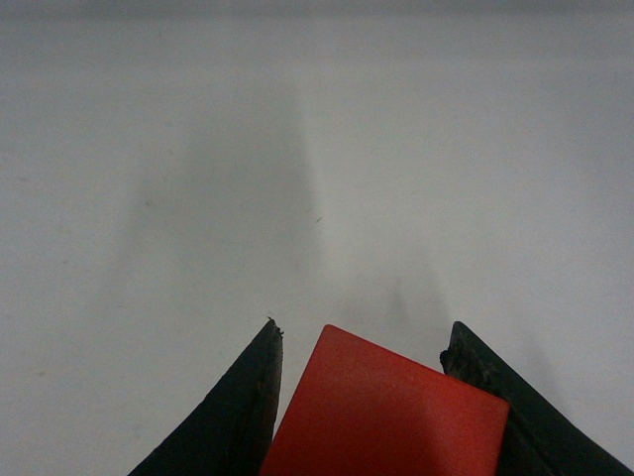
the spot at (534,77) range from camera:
20.8 centimeters.
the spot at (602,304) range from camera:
14.7 centimeters.
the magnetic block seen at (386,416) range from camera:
6.9 centimeters.
